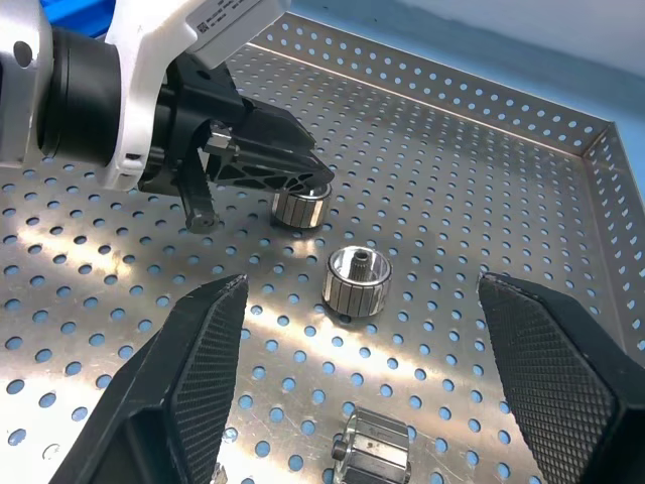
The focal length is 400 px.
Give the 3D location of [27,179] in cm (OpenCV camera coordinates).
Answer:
(-18.0, -3.8, 24.7)

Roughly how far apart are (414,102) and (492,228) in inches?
6.95

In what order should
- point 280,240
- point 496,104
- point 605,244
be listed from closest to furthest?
point 280,240
point 605,244
point 496,104

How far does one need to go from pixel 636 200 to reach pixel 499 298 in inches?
11.80

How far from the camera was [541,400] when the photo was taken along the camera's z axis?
75 millimetres

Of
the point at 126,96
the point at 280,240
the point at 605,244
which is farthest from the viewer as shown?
the point at 605,244

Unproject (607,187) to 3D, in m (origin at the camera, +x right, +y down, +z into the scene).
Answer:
(0.257, -0.047, 0.346)

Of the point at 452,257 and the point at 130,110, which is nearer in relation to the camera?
the point at 130,110

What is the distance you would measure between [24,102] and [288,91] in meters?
0.28

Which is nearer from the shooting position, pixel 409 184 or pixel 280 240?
pixel 280 240

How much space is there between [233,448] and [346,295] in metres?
0.09

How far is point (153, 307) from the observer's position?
208 millimetres

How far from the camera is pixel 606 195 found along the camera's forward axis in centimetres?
34.2

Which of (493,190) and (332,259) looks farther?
(493,190)

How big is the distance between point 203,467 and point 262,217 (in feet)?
0.66

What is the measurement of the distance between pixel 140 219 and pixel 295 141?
108 mm

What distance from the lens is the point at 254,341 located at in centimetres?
20.6

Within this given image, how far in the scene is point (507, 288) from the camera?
9.0cm

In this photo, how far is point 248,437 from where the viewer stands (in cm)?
17.5

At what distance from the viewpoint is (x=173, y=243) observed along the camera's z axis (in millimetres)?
237

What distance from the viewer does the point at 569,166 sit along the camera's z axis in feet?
1.28

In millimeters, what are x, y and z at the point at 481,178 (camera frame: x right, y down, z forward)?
(144, -54, 345)

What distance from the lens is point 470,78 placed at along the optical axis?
0.39 m
